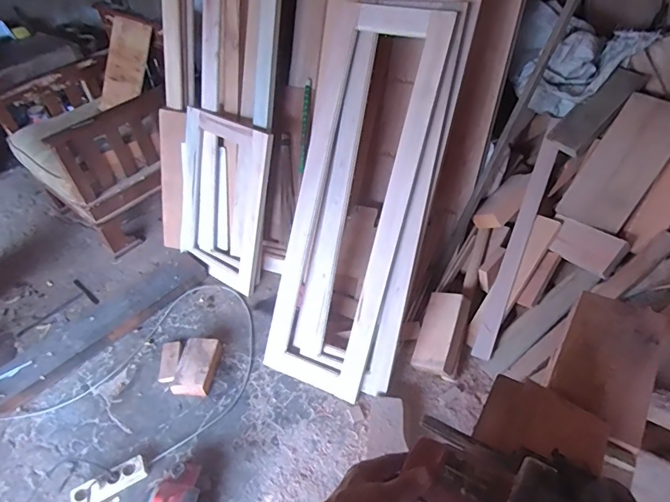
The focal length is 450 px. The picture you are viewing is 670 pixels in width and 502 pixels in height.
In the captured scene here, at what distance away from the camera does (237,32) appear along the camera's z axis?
1.582m

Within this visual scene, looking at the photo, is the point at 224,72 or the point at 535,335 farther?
the point at 224,72

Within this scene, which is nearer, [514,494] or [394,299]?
[514,494]

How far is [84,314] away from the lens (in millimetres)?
1708

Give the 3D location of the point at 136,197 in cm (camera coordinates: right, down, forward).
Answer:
(-84.0, -22.7, 188.6)

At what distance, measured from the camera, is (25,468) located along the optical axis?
4.355 feet

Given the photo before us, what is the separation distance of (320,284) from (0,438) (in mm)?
1115

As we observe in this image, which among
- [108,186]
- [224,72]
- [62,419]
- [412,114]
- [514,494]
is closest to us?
[514,494]

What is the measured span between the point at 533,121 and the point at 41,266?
7.023ft

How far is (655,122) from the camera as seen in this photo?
136.5cm

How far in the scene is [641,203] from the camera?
1.407m

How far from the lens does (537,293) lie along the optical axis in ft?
4.888

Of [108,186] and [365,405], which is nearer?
[365,405]

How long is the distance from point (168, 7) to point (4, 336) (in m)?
1.376

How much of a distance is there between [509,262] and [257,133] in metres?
0.968

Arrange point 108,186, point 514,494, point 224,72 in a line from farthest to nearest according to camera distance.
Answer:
point 108,186 → point 224,72 → point 514,494

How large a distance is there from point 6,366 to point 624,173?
2118 mm

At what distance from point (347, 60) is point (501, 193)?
28.97 inches

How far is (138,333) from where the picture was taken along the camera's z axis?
1663 millimetres

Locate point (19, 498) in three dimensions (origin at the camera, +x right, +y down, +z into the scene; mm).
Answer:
(-897, 704, 1263)

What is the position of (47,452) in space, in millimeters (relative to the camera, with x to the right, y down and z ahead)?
(-886, 622, 1372)

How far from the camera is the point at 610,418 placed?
2.251 feet

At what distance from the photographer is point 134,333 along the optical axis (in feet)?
5.448
